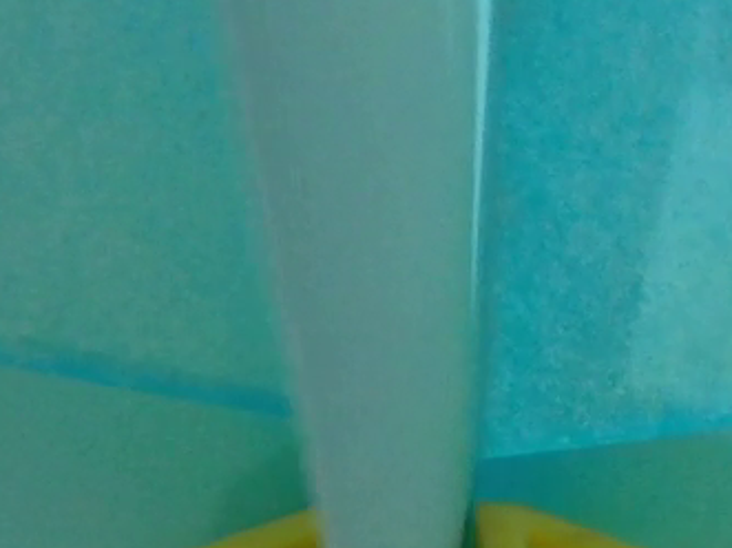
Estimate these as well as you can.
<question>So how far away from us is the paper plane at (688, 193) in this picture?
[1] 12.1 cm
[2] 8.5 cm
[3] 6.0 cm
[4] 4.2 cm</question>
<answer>2</answer>
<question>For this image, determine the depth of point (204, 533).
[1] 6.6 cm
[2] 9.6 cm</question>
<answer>2</answer>
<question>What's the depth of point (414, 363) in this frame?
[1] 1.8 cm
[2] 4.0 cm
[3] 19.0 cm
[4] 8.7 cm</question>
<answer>4</answer>
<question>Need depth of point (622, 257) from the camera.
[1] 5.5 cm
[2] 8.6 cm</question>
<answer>2</answer>
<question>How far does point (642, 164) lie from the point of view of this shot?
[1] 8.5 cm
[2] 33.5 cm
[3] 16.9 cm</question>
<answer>1</answer>
